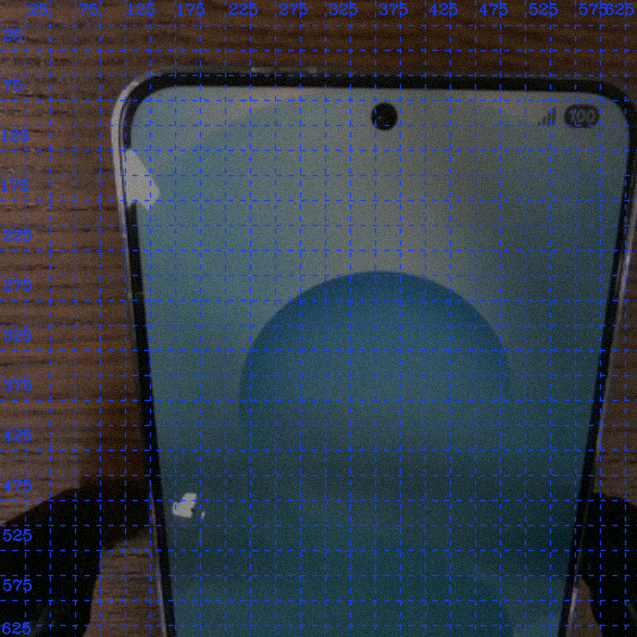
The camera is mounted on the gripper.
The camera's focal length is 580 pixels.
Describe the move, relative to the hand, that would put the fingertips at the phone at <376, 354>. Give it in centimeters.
right: 0.5, up: 3.1, forward: 0.2
